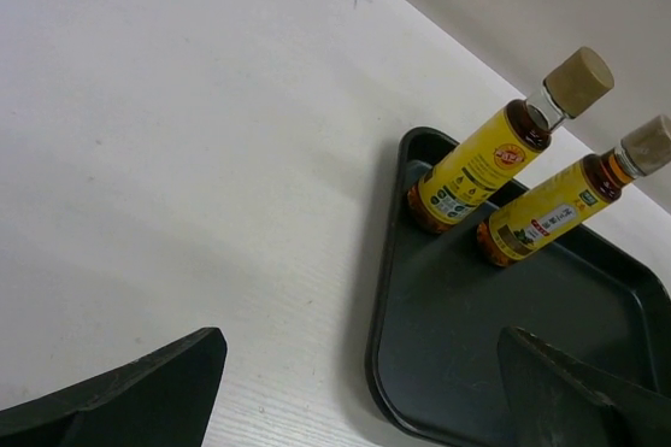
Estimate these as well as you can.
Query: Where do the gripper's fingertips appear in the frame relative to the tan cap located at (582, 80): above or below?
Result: below
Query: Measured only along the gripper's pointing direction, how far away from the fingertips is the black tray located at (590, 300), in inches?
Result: around 7in
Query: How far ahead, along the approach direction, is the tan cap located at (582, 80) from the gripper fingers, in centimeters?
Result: around 16cm
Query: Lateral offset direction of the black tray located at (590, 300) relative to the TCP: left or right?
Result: right
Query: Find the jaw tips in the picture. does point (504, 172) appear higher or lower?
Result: higher
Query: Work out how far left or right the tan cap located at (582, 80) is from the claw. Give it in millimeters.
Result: right: 115mm
